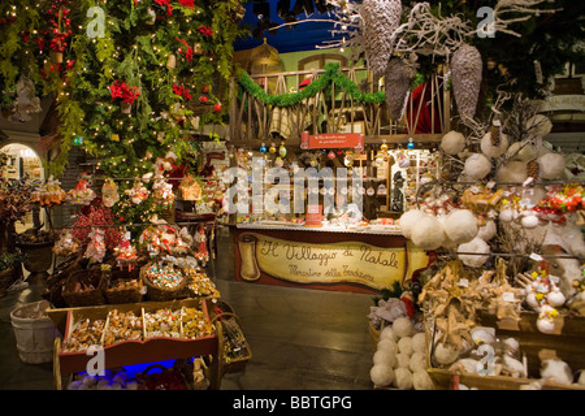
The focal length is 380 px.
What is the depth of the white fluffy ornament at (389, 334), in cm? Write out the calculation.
Edge pixels: (379, 337), (397, 337)
Physical span ≈ 14.9 cm
Span in pixels = 397 - 379 = 18 px
Distance = focal length × physical span / span in pixels = 380 × 14.9 / 18 = 314.6 cm
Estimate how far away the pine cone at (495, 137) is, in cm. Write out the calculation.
Edge pixels: (494, 125), (496, 146)
Physical span ≈ 11.8 cm
Span in pixels = √((496 - 494)² + (146 - 125)²) = 21 px
Distance = focal length × physical span / span in pixels = 380 × 11.8 / 21 = 213.5 cm
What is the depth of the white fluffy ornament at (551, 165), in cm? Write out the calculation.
Edge pixels: (551, 151), (551, 180)
Physical span ≈ 16.2 cm
Span in pixels = 180 - 151 = 29 px
Distance = focal length × physical span / span in pixels = 380 × 16.2 / 29 = 212.3 cm
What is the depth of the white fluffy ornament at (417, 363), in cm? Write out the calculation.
Edge pixels: (417, 352), (417, 371)
Physical span ≈ 14.6 cm
Span in pixels = 371 - 352 = 19 px
Distance = focal length × physical span / span in pixels = 380 × 14.6 / 19 = 292.0 cm
